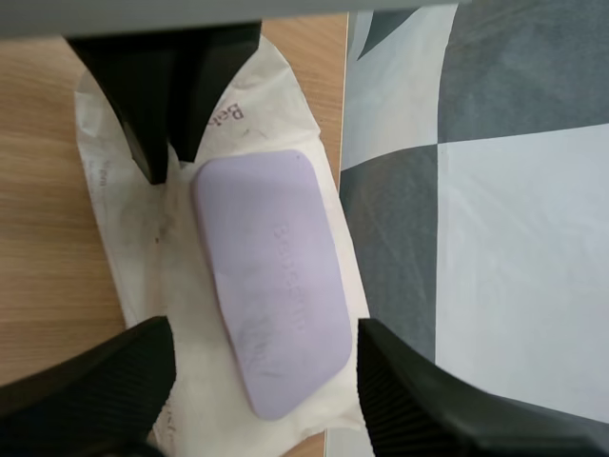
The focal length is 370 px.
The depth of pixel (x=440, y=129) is 25 centimetres.
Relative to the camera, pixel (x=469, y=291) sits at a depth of 23 centimetres.
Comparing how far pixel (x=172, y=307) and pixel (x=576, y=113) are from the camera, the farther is pixel (x=576, y=113).
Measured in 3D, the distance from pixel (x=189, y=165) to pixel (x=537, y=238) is 19 centimetres.
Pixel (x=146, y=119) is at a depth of 12 centimetres.
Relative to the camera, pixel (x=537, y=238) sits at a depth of 21 centimetres.
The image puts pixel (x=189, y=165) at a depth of 15 centimetres.
